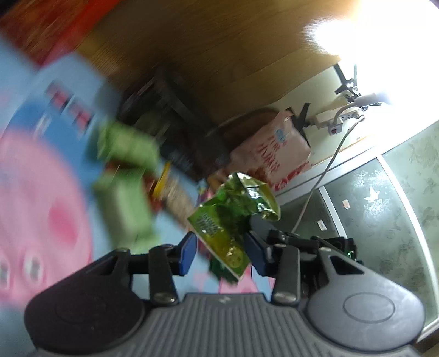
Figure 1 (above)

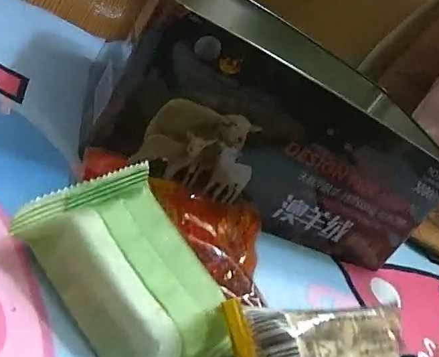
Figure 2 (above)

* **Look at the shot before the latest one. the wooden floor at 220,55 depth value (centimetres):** 31.0
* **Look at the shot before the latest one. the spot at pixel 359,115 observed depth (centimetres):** 44.9
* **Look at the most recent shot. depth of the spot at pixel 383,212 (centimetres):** 27.4
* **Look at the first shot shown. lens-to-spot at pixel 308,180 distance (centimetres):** 73.2
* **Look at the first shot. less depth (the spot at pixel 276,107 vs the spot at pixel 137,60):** spot at pixel 137,60
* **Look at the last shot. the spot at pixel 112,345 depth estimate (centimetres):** 14.7
